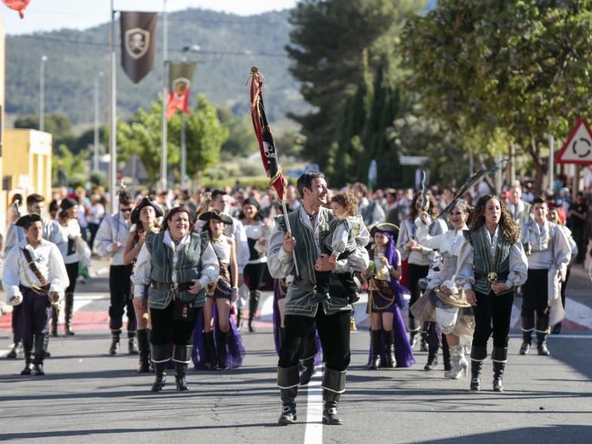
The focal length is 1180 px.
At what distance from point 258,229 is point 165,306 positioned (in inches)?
274

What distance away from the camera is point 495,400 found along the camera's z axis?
10432 mm

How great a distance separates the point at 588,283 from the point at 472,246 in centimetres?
1372

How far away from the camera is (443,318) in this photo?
11594mm

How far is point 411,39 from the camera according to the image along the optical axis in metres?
27.0

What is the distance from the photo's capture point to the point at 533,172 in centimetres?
5566

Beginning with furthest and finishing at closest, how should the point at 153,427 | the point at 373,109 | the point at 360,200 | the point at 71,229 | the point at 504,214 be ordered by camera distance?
the point at 373,109
the point at 360,200
the point at 71,229
the point at 504,214
the point at 153,427

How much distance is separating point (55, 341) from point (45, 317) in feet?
10.7

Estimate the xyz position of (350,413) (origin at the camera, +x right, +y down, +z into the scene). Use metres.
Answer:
(0.45, 1.57, 9.69)

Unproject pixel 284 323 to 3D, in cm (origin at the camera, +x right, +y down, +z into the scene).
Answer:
(-9, 80, 930)

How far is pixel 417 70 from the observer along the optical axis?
27705 millimetres

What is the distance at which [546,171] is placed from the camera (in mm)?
35688

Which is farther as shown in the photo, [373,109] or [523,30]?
[373,109]

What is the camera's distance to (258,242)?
50.2ft

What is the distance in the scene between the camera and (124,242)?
1432cm

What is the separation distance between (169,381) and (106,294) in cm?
1090

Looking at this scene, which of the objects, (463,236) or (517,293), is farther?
(517,293)

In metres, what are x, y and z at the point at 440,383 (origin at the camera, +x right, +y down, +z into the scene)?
(1.42, 1.59, 11.58)

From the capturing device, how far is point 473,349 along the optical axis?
10927 mm

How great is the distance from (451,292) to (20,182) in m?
30.7

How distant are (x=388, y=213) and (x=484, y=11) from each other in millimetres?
5041

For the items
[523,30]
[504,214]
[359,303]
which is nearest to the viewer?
[504,214]

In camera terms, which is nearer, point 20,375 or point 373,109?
point 20,375
